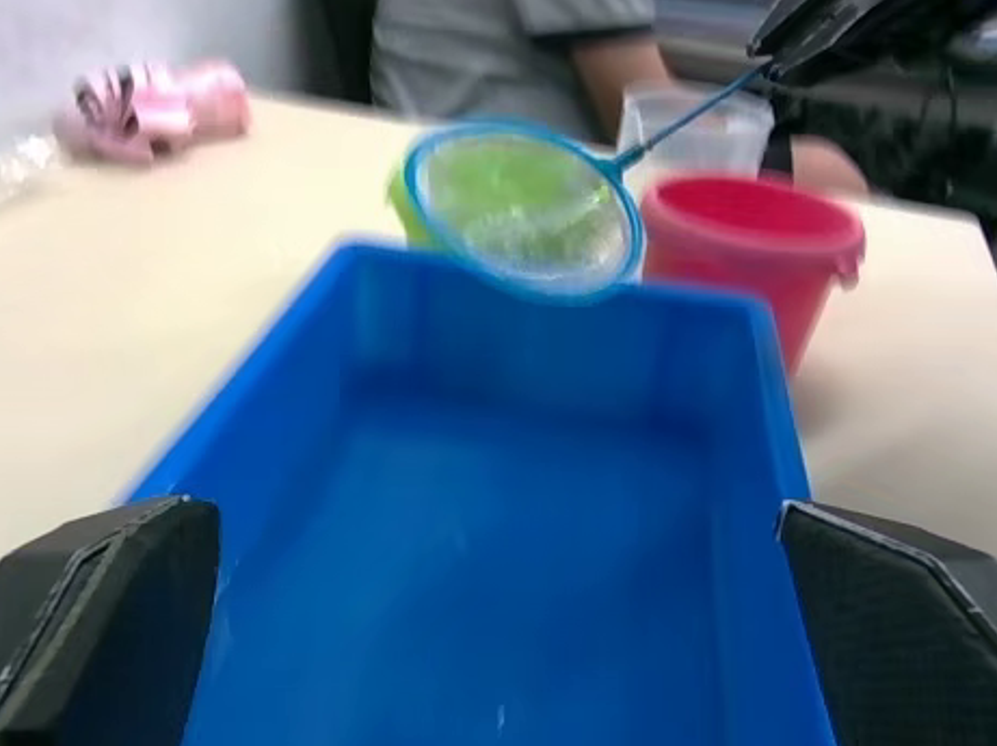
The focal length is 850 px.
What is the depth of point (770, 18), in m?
0.35
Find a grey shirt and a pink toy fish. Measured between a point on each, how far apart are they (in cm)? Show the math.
Grey shirt: pixel (474, 37), depth ≈ 98.2 cm
Pink toy fish: pixel (135, 113), depth ≈ 67.7 cm
Gap in the image plane ≈ 35.2 cm
Depth gap = 98.2 - 67.7 = 30.5 cm
Total distance = √(gap in the image plane² + depth gap²) = √(35.2² + 30.5²) = 46.6 cm
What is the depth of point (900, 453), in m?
0.42
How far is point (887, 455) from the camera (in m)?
0.42
